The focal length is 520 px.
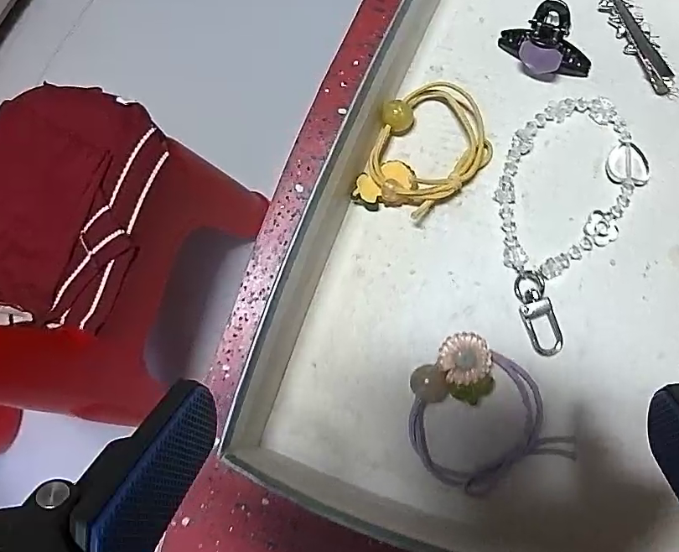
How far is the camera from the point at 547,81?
202mm

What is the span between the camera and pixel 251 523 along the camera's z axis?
19.1cm

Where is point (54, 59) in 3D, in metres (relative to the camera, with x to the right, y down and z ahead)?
(-0.723, -0.497, 1.050)

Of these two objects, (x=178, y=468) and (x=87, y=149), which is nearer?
(x=178, y=468)

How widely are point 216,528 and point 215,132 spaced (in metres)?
0.819

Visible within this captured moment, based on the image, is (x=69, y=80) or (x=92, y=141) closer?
(x=92, y=141)

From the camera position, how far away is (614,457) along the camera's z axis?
0.166 metres

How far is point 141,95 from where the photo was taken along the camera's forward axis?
96.4 centimetres

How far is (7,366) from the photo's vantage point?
1.359ft

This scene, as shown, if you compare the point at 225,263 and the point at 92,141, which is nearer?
the point at 92,141

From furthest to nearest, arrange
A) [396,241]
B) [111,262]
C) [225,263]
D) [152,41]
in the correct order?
[152,41] → [225,263] → [111,262] → [396,241]

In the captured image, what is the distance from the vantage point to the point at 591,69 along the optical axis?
7.84 inches

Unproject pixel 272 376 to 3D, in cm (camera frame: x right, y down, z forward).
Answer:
(-2.5, 3.7, 19.1)

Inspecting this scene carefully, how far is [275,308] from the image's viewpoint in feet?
0.589

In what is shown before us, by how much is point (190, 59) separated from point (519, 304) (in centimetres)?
96.6

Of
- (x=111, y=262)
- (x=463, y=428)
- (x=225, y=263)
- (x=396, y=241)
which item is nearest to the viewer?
(x=463, y=428)

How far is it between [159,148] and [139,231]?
3.69 inches

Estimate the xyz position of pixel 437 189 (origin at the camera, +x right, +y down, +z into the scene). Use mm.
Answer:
(38, -33, 194)

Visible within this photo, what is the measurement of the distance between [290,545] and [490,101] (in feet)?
0.665

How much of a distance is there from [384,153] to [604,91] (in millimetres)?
103

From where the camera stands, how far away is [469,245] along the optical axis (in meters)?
0.195

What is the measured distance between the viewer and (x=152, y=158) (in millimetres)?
539

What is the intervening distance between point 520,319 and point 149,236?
0.465m
